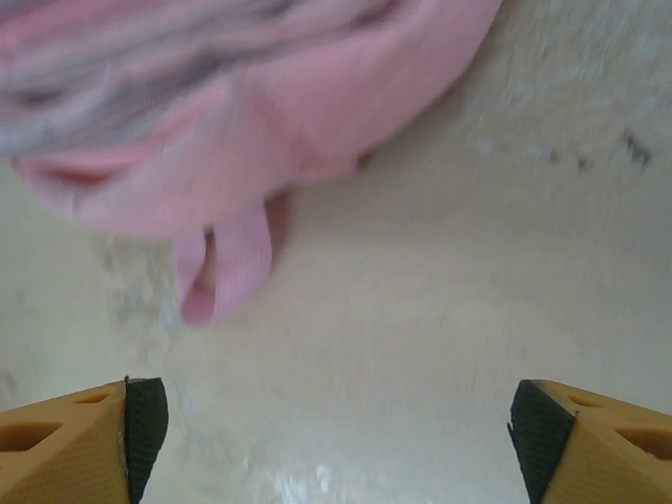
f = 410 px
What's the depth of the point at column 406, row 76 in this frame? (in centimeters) 13.8 cm
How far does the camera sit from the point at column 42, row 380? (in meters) 0.253 m
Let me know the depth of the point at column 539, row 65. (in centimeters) 15.3 cm
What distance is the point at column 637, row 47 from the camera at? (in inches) 5.6 in
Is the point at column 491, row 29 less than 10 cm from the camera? No
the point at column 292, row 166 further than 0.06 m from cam Yes
